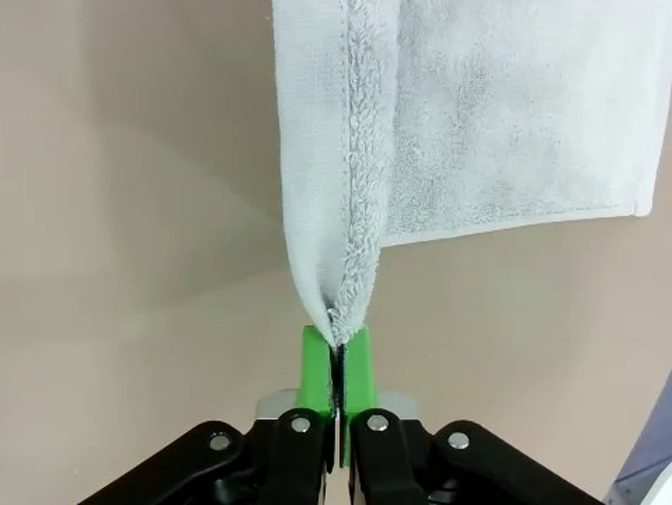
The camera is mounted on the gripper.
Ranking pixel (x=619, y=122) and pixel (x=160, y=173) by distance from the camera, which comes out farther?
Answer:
pixel (x=619, y=122)
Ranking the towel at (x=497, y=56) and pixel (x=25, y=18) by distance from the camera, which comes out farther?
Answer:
the towel at (x=497, y=56)
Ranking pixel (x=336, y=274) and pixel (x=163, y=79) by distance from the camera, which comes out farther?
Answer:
pixel (x=163, y=79)
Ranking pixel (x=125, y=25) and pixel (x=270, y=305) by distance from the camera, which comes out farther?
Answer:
pixel (x=270, y=305)
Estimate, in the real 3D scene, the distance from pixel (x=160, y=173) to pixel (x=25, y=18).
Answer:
9.7 cm
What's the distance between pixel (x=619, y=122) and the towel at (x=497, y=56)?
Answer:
9.3 cm
